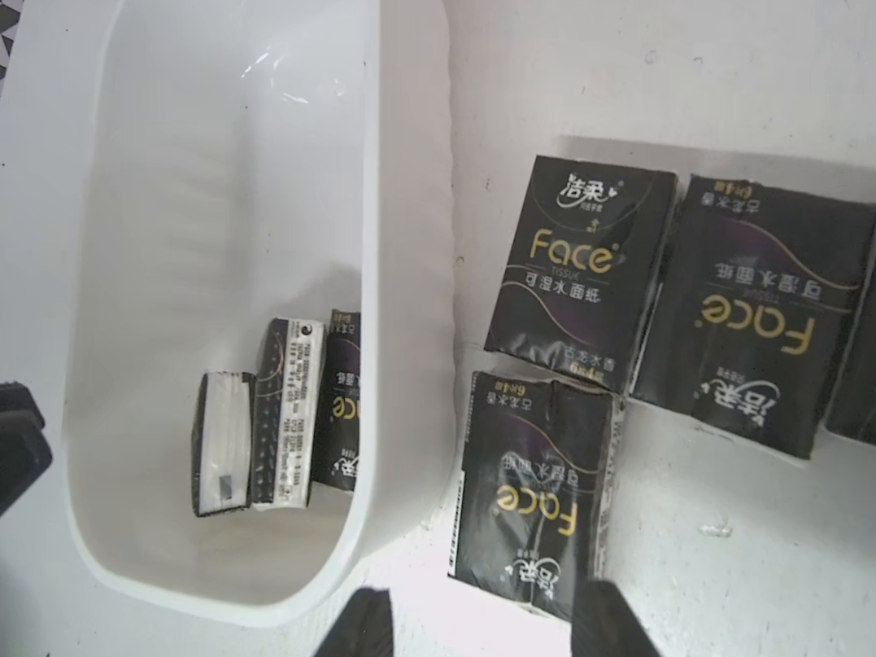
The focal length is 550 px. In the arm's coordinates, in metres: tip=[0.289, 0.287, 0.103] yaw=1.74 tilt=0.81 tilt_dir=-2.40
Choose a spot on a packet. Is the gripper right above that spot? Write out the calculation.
Packet: at (767, 264)
Going straight down, the gripper lands at: (572, 527)
Gap right in the image ≈ 0.052 m
Gap up in the image ≈ 0.064 m
Image right, in the arm's axes = (cos(yaw), sin(yaw)) = (cos(1.74), sin(1.74)) = (-0.168, 0.986)
Image up, in the arm's axes = (-sin(yaw), cos(yaw)) = (-0.986, -0.168)
Move = gap right × image right + gap up × image up = 0.052 × (-0.168, 0.986) + 0.064 × (-0.986, -0.168) = (-0.072, 0.041) m
New position = tip + move = (0.289, 0.287) + (-0.072, 0.041) = (0.217, 0.328) m
Distance to move = √((-0.072)² + 0.041²) = 0.083 m
Lined up (within 0.02 m)? 0.083 ≥ 0.02, so no
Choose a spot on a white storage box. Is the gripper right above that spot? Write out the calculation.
White storage box: at (268, 194)
Going straight down, the gripper lands at: (572, 527)
Gap right in the image ≈ -0.145 m
Gap up in the image ≈ 0.120 m
Image right, in the arm's axes = (cos(yaw), sin(yaw)) = (cos(1.74), sin(1.74)) = (-0.168, 0.986)
Image up, in the arm's axes = (-sin(yaw), cos(yaw)) = (-0.986, -0.168)
Move = gap right × image right + gap up × image up = -0.145 × (-0.168, 0.986) + 0.120 × (-0.986, -0.168) = (-0.094, -0.163) m
New position = tip + move = (0.289, 0.287) + (-0.094, -0.163) = (0.195, 0.124) m
Distance to move = √((-0.094)² + (-0.163)²) = 0.188 m
Lined up (within 0.02 m)? 0.188 ≥ 0.02, so no
